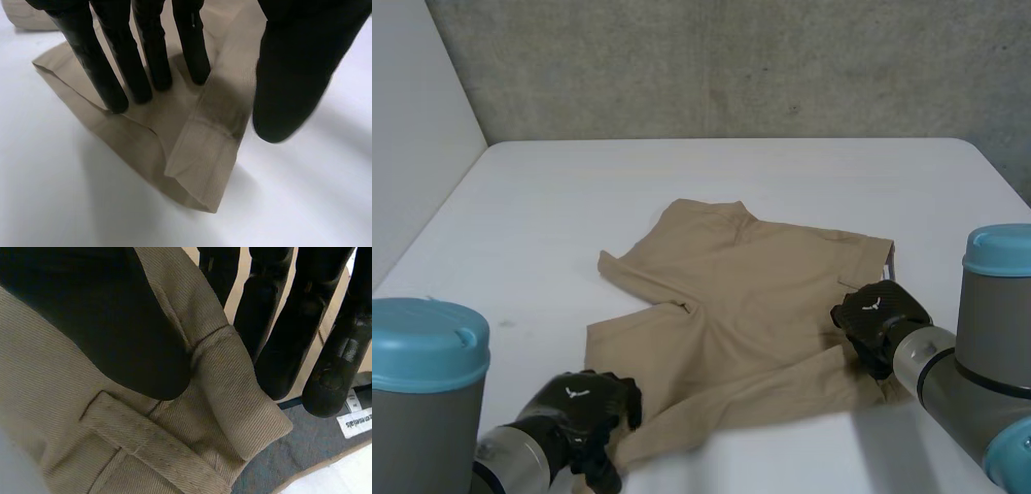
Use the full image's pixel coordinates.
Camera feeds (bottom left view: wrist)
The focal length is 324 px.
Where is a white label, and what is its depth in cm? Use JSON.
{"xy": [365, 421], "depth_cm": 25.8}
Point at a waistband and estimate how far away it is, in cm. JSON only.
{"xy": [162, 451], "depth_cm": 11.1}
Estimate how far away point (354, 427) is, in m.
0.25
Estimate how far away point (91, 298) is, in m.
0.06
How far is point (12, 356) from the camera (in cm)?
9.8
